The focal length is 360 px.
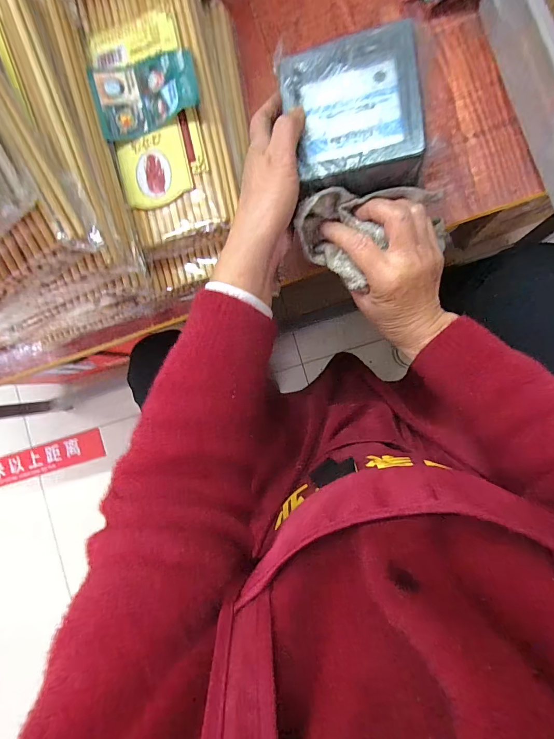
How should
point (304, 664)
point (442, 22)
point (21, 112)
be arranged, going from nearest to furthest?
point (304, 664)
point (21, 112)
point (442, 22)

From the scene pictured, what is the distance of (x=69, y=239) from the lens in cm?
25.0

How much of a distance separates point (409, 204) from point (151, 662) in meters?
0.345

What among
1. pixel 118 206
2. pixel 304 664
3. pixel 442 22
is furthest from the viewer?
pixel 442 22

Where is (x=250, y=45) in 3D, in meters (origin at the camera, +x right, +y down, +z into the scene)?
(-0.031, -0.381, 0.420)

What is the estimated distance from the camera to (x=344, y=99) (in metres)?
0.290

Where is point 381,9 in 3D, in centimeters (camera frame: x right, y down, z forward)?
(11.6, -40.1, 39.8)

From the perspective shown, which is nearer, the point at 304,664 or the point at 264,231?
the point at 304,664

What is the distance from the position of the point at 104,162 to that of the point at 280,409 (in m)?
0.384

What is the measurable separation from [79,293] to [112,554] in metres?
0.214

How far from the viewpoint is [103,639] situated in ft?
0.590

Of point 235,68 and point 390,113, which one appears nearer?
point 390,113

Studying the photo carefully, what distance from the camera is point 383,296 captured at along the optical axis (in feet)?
1.016

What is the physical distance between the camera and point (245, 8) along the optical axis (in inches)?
16.75

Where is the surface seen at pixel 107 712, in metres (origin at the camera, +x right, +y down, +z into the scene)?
(-0.072, 0.146, 0.152)

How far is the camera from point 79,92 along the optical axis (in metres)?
0.323

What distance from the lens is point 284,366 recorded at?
875 mm

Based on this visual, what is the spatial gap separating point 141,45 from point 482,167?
1.174 ft

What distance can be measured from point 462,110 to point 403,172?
7.14 inches

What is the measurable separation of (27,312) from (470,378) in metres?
0.387

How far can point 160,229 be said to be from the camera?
1.089 ft

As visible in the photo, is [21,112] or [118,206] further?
[118,206]

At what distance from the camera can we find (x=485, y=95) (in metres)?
0.375
